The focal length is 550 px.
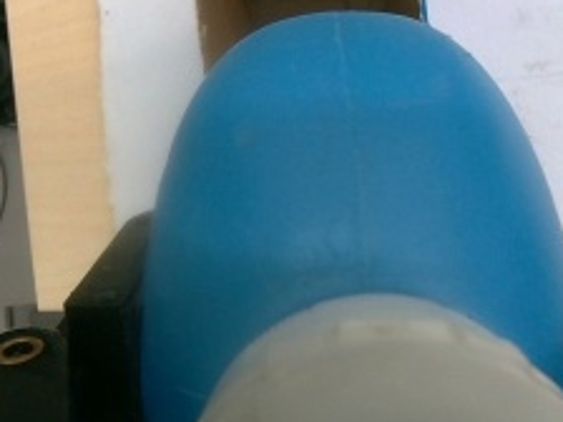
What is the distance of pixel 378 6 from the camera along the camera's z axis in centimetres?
39.2

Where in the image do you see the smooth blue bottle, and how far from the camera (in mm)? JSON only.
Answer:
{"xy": [348, 219], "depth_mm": 71}

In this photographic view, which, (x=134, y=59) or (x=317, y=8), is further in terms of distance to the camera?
(x=134, y=59)

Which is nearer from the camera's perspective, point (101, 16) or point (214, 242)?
point (214, 242)

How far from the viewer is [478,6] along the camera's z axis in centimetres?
38.6

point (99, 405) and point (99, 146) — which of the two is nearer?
point (99, 405)

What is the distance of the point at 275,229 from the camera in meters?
0.072

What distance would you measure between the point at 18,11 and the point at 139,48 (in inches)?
4.80

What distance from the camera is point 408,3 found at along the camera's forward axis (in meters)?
0.266

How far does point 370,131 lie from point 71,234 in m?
0.424

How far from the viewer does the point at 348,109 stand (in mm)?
78

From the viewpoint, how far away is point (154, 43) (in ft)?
1.387

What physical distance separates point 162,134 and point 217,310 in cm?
36.9

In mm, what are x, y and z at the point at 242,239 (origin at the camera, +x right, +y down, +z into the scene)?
(-5, 4, 73)

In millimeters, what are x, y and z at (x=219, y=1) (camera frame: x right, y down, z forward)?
(-32, -109, 283)

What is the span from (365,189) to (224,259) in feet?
0.069

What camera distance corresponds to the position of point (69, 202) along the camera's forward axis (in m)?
0.455

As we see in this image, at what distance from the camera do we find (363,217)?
2.81 inches
